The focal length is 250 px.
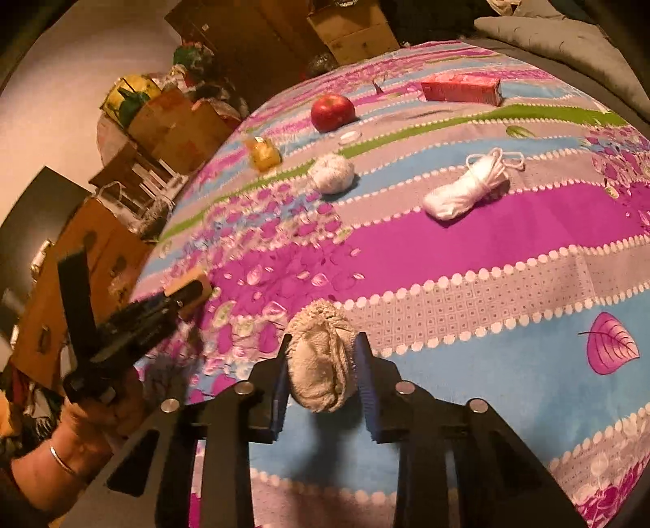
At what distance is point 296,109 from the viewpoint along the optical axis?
60.5 centimetres

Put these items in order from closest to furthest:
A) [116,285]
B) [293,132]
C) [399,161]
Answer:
[399,161]
[293,132]
[116,285]

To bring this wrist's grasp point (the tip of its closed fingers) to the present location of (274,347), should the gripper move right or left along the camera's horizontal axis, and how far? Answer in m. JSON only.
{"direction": "left", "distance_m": 0.037}

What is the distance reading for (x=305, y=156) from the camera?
35.6cm

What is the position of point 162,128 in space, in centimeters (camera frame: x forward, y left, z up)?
(108.9, 99.8, 91.1)

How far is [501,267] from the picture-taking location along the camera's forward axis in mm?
129

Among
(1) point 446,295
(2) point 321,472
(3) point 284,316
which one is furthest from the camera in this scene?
(3) point 284,316

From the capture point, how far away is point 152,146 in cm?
116.5

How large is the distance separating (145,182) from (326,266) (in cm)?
166.1

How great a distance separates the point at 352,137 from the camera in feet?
1.077

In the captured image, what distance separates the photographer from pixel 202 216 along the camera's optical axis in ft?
1.368

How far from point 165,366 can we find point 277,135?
50.8cm

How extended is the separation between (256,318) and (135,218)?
4.821 feet

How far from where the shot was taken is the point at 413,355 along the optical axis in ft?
0.415

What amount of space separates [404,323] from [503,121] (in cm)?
29.3

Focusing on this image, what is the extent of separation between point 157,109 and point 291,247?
1.601 meters

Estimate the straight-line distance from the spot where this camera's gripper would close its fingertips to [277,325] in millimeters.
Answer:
65

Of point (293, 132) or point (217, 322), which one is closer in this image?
point (217, 322)

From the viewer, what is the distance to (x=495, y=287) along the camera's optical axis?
0.125m

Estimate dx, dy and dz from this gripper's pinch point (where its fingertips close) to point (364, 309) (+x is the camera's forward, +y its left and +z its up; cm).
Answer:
(3.0, -2.5, 1.5)

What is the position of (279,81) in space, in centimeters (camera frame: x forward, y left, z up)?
(177.0, 42.3, 181.1)

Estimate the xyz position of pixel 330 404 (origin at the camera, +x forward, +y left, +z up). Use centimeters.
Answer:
(10.4, -0.3, -5.8)

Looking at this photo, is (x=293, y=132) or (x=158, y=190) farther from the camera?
(x=158, y=190)

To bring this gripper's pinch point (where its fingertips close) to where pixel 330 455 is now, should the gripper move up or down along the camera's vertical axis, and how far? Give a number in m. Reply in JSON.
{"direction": "down", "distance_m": 0.060}

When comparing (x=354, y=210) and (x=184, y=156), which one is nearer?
(x=354, y=210)

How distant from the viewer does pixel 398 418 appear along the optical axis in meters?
0.067

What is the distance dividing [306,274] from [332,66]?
1.661m
